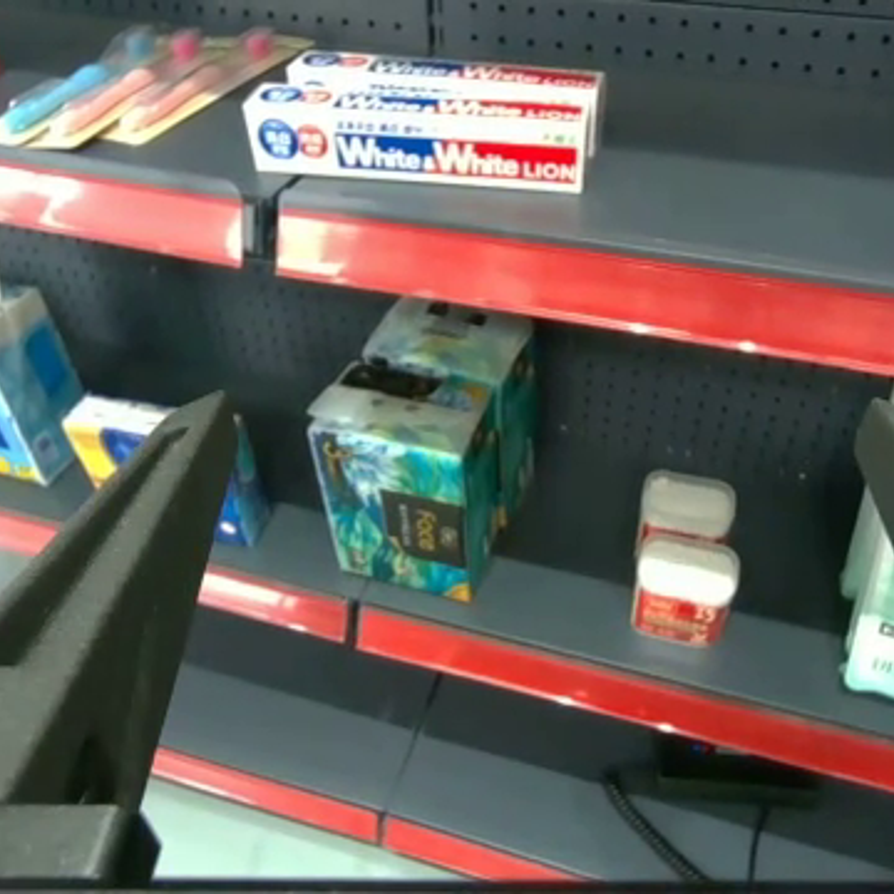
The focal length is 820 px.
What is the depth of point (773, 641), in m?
0.715
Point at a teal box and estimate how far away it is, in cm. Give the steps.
Location: (420, 448)
Endpoints: (321, 483), (495, 483)
Apparent size = 495 - 321 = 174 px
Physical size: about 14.4 cm
Distance from the camera = focal length * physical size / apparent size = 820 * 14.4 / 174 = 67.9 cm
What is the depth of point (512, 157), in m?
0.480
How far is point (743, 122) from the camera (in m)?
0.570
